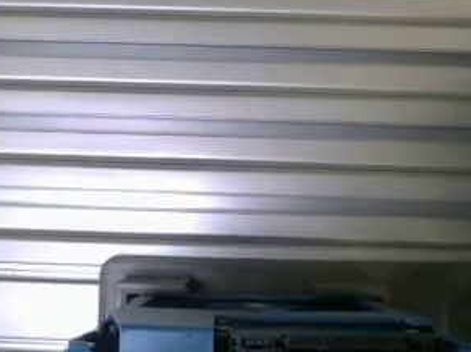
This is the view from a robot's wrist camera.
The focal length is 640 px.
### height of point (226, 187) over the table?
Around 0 cm.

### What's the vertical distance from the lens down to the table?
Around 33 cm.

